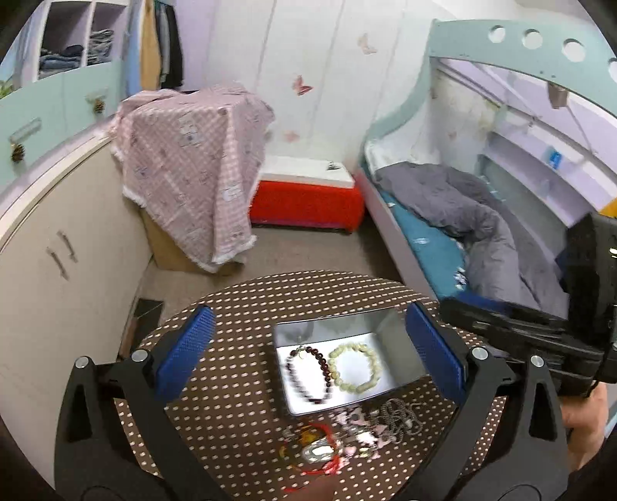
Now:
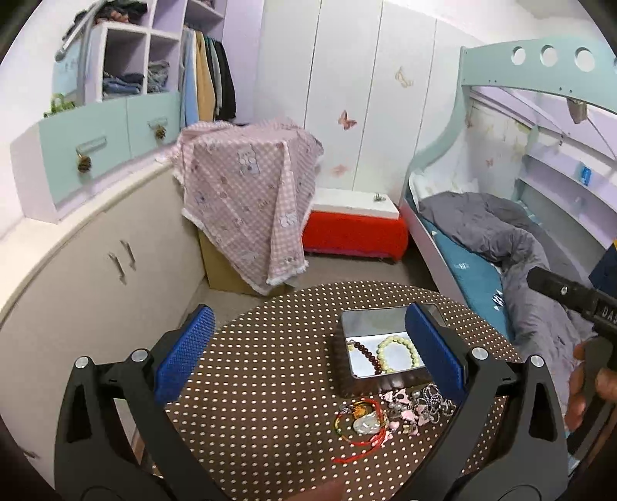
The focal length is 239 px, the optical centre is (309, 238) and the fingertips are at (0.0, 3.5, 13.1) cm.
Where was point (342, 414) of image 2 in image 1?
[288, 441]
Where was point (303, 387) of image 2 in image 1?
[241, 409]
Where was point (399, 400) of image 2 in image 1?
[354, 421]
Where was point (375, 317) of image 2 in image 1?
[329, 322]
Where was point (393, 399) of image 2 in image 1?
[347, 421]
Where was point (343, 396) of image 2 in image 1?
[287, 420]
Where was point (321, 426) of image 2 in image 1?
[266, 455]
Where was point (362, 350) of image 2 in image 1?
[316, 356]
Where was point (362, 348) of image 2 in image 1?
[317, 354]
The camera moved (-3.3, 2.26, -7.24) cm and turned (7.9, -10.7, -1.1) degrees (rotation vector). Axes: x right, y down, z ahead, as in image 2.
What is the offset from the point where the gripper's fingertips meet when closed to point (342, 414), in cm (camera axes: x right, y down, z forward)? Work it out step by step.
Match in image 1: (288, 441)
Lens distortion: too large to triangulate
Estimated depth ≈ 22.0 cm
Right of the camera ≈ 3.9 cm
Down from the camera ≈ 20.5 cm
From the fingertips = (right, down, depth) - fingertips = (3.9, 20.5, 22.0) - (0.0, 3.5, 13.1) = (3.9, 17.0, 8.9) cm
Between the fingers? no
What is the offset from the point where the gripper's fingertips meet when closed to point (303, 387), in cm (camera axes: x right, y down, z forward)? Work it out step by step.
Match in image 1: (241, 409)
Lens distortion: too large to triangulate
Estimated depth ≈ 24.9 cm
Right of the camera ≈ -0.8 cm
Down from the camera ≈ 18.1 cm
From the fingertips = (right, down, depth) - fingertips = (-0.8, 18.1, 24.9) - (0.0, 3.5, 13.1) = (-0.8, 14.6, 11.8) cm
Between the fingers? no
